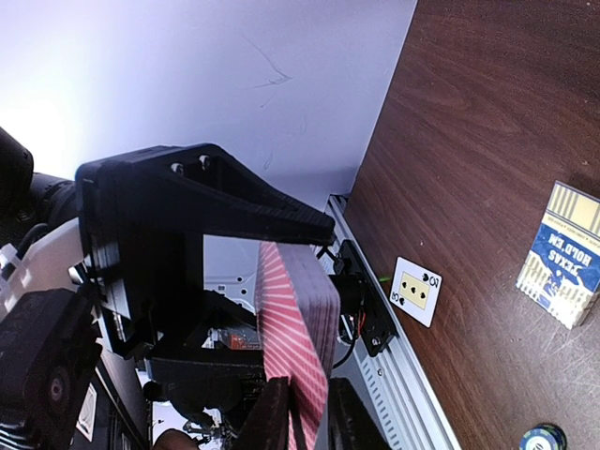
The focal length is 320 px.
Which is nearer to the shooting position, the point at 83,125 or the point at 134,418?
the point at 83,125

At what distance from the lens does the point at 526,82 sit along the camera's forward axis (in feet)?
0.730

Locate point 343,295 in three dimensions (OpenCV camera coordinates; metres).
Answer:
(0.056, 0.105, 0.447)

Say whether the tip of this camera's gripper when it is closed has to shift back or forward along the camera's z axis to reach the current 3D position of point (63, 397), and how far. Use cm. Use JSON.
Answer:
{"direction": "back", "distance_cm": 2.6}

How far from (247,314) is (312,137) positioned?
0.433m

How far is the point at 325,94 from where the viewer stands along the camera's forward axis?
501mm

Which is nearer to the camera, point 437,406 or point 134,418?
point 437,406

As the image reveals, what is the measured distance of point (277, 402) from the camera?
0.075m

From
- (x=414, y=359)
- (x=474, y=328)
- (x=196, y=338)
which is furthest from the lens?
(x=414, y=359)

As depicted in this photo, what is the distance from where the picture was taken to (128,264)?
0.373 feet

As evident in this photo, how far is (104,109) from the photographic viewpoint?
0.432m

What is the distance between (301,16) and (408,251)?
0.375 m

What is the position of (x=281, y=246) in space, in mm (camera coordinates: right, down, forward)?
(-8, 8, 108)

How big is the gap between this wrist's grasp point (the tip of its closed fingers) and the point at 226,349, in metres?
0.061

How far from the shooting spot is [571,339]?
0.567 ft

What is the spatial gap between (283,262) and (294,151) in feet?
1.581

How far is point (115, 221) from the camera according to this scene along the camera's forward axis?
0.343ft

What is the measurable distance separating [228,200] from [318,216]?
3.4 centimetres

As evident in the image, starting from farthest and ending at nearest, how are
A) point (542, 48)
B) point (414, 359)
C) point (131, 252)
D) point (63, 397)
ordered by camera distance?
1. point (414, 359)
2. point (542, 48)
3. point (131, 252)
4. point (63, 397)

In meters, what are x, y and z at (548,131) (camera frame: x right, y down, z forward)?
(0.206, -0.077, 0.206)

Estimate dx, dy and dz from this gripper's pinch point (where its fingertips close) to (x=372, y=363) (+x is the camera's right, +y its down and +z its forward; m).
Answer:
(0.099, 0.153, 0.340)

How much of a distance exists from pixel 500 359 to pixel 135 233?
302 mm

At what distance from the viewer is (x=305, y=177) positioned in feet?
1.963

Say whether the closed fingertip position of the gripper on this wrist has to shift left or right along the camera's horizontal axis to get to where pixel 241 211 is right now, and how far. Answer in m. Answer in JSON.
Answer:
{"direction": "left", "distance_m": 0.023}

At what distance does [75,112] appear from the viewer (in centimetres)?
41.9

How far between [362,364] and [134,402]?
497.9 centimetres

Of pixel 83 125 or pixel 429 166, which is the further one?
pixel 83 125
